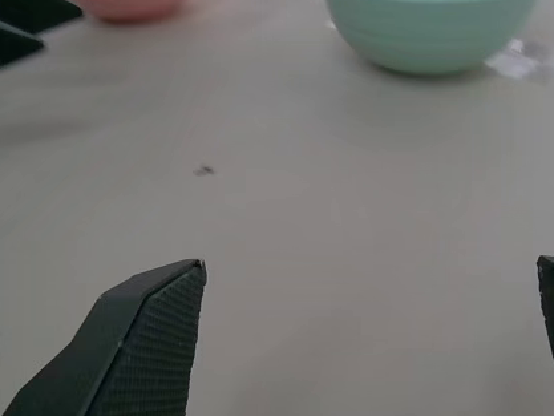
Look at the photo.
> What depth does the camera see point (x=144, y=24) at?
Roughly 41.0 cm.
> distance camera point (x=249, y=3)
43.6 cm, roughly.
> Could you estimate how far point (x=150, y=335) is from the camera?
Close to 7.6 cm.
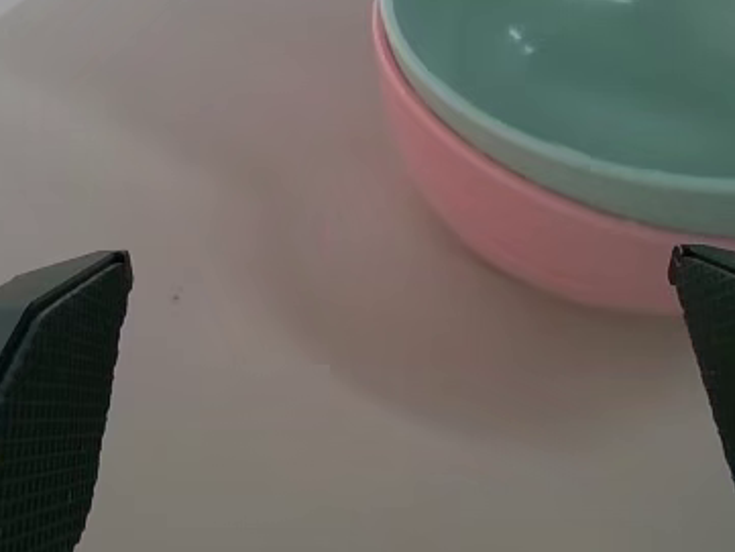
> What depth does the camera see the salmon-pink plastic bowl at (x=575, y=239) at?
Roughly 16.1 cm.
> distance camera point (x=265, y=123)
24.5 cm, roughly.
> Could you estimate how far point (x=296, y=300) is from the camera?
Close to 20.7 cm.
